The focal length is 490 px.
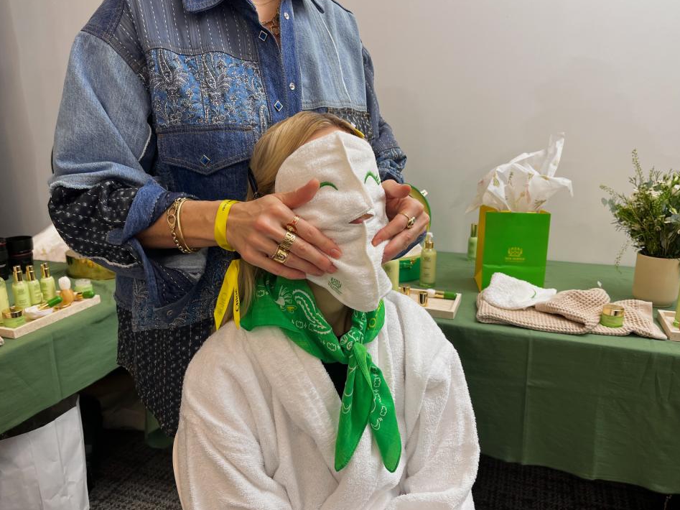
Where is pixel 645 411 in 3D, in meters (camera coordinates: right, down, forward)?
(0.82, 0.42, 1.33)

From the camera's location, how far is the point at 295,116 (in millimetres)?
898

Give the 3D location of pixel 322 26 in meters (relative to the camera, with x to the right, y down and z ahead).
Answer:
(-0.04, -0.50, 1.09)

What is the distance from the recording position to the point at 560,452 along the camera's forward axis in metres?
1.44

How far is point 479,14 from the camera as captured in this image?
1.94 meters

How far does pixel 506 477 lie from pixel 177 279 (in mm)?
1732

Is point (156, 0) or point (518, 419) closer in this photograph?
point (156, 0)

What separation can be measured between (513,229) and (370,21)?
3.61 feet

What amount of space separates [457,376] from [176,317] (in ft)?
1.91

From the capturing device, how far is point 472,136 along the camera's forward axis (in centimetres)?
206

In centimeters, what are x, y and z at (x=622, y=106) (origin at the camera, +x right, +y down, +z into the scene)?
(107, -56, 187)

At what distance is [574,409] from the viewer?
1391 mm

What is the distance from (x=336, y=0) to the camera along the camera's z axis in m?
2.07

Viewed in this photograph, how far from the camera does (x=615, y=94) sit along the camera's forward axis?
6.13 feet

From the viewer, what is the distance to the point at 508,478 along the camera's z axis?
2.02m

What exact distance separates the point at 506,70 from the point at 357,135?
1.27 m

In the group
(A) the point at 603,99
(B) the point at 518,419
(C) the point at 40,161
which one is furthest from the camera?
(C) the point at 40,161

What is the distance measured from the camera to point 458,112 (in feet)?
6.73

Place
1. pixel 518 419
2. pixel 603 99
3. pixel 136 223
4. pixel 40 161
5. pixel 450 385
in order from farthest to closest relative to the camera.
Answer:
1. pixel 40 161
2. pixel 603 99
3. pixel 518 419
4. pixel 450 385
5. pixel 136 223

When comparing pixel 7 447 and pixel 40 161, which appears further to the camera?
pixel 40 161

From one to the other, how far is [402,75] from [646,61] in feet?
2.97

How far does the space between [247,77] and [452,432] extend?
802mm

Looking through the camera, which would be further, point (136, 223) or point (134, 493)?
point (134, 493)
